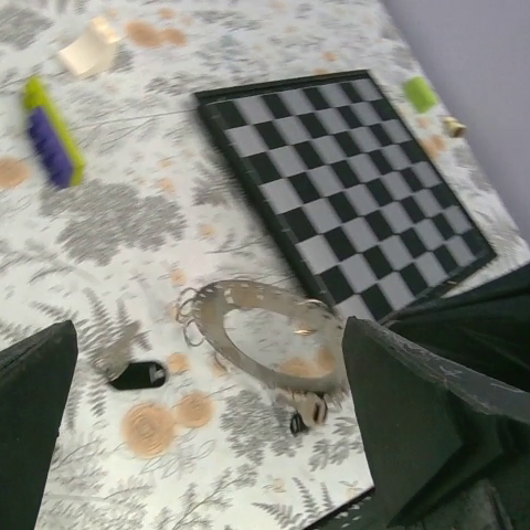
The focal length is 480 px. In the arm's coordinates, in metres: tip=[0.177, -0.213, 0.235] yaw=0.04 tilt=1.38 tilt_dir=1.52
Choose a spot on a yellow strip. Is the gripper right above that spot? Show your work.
Yellow strip: pixel (36, 96)
Spot straight below the gripper: (73, 434)
Error right in the picture ≈ -0.074 m
Error up in the picture ≈ 0.267 m
Picture right, in the arm's axes = (cos(yaw), sin(yaw)) = (cos(0.04), sin(0.04)) = (0.999, 0.040)
Picture up, in the arm's axes = (-sin(yaw), cos(yaw)) = (-0.040, 0.999)
Move = error right × picture right + error up × picture up = -0.074 × (0.999, 0.040) + 0.267 × (-0.040, 0.999) = (-0.085, 0.264) m
New position = tip + move = (0.177, -0.213) + (-0.085, 0.264) = (0.092, 0.051) m
Distance to move = √((-0.085)² + 0.264²) = 0.277 m
Lined up (within 0.02 m)? 0.277 ≥ 0.02, so no
